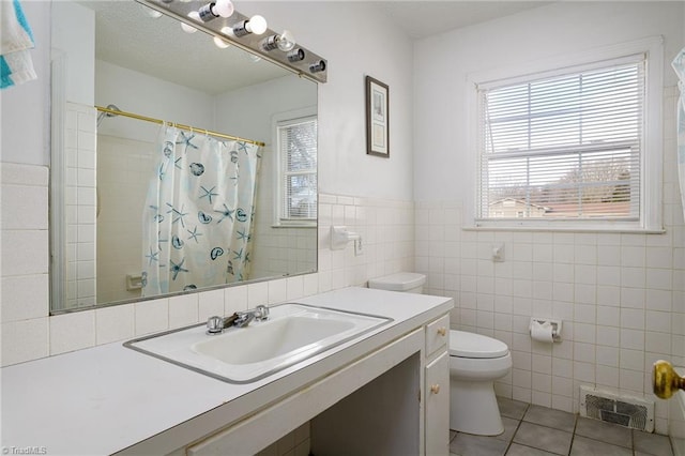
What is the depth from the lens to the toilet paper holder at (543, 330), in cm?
242.8
